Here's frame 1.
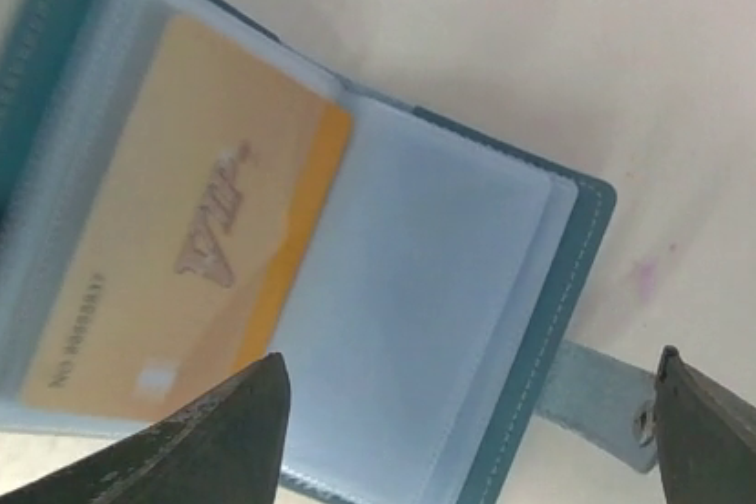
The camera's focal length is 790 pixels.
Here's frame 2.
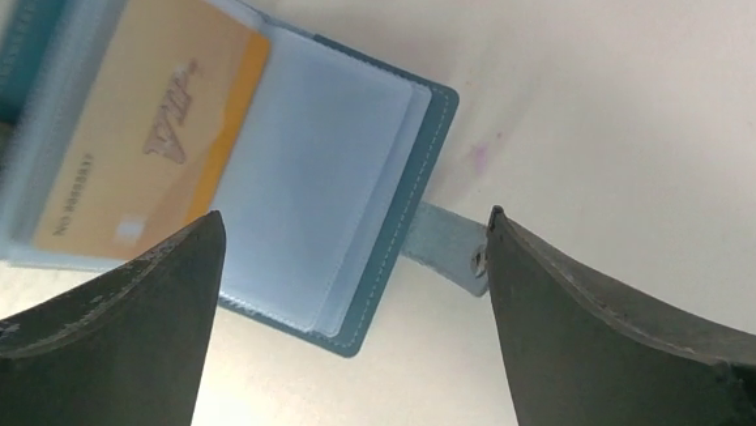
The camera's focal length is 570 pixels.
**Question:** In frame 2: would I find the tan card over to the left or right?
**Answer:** left

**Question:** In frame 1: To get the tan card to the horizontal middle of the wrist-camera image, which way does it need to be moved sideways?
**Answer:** right

